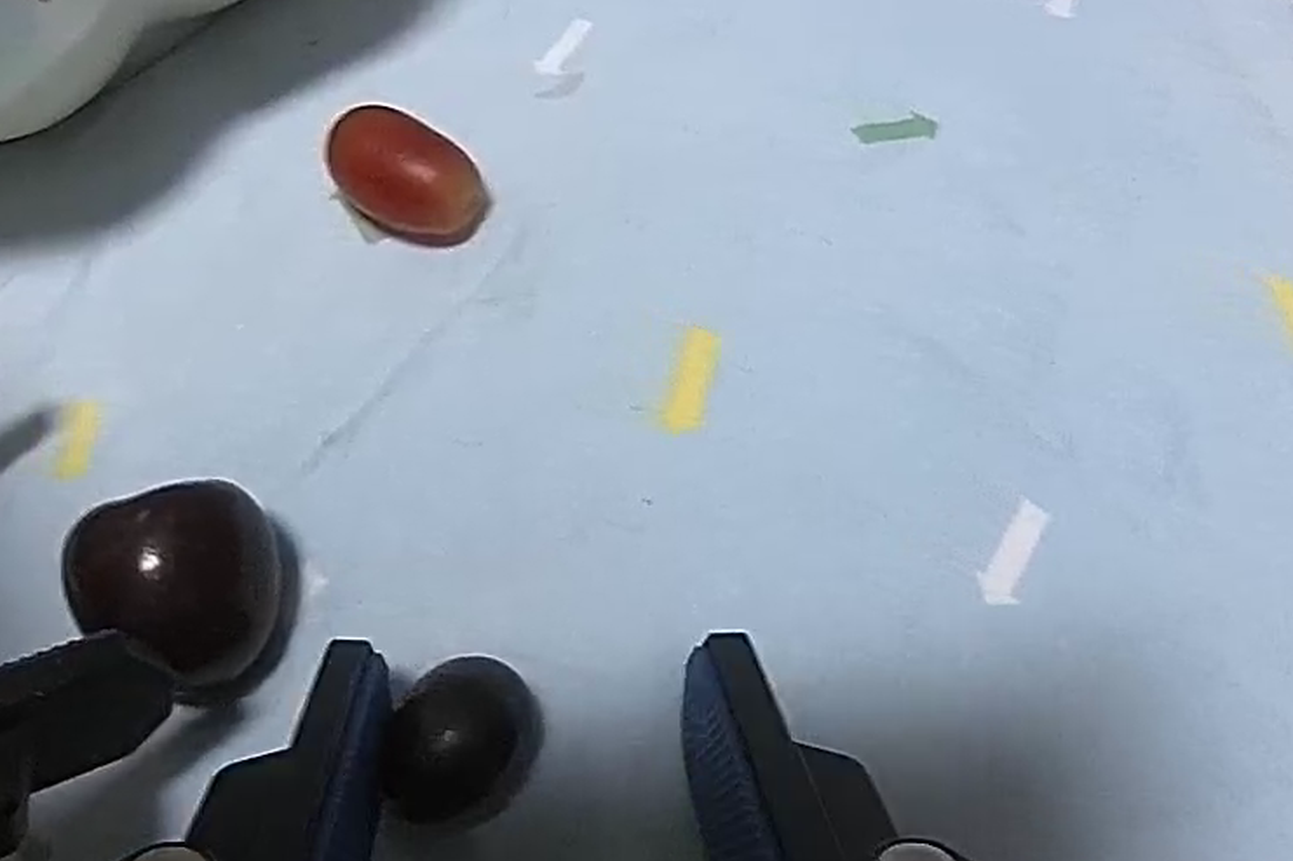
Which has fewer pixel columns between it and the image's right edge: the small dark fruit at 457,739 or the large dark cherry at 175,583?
the small dark fruit

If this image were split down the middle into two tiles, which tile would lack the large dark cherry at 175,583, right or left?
right

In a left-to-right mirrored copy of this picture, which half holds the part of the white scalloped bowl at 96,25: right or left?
right

